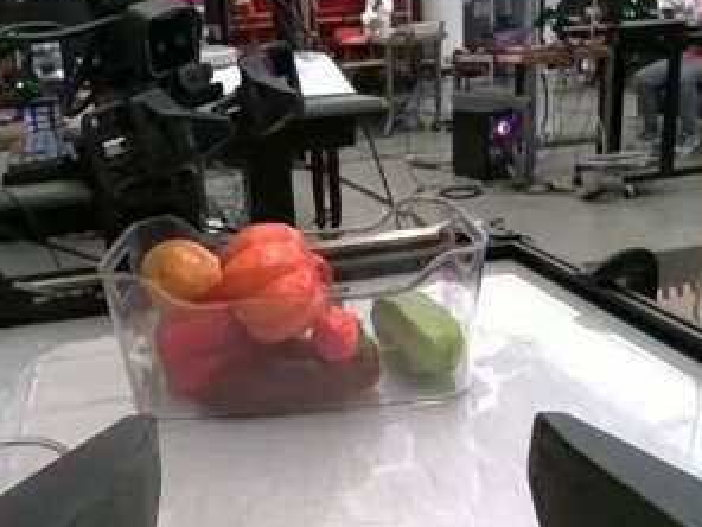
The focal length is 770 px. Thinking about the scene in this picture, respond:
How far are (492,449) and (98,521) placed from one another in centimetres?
41.2

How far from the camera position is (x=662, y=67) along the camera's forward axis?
440.2 centimetres

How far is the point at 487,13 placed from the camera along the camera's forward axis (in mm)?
4749

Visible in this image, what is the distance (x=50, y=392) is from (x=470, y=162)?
4037 millimetres

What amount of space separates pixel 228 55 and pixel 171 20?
5.1cm

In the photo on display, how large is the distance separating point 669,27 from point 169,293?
4079mm

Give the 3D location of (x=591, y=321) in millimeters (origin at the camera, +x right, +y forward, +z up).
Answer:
(199, 666, -50)

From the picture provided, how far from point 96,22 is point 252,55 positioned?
0.13 metres

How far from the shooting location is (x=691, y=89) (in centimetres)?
450.7

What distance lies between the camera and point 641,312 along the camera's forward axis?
0.67 metres

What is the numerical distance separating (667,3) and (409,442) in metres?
4.08

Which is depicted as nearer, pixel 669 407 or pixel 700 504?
pixel 700 504

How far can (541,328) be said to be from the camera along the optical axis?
0.66 m

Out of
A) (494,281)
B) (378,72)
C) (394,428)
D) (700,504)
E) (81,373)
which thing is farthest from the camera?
(378,72)

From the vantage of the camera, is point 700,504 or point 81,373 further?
point 81,373

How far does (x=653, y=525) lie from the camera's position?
78mm

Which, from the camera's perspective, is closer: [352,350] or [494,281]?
[352,350]

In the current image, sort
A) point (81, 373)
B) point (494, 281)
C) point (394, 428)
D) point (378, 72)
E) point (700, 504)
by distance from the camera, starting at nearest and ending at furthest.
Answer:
point (700, 504) < point (394, 428) < point (81, 373) < point (494, 281) < point (378, 72)

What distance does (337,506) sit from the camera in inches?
16.05

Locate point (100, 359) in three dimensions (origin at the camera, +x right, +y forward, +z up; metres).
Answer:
(-0.216, 0.637, -0.082)

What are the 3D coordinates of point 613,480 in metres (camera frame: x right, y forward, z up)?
(0.028, 0.086, -0.024)

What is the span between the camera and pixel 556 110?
4.71m

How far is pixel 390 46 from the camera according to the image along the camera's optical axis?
4.63 metres
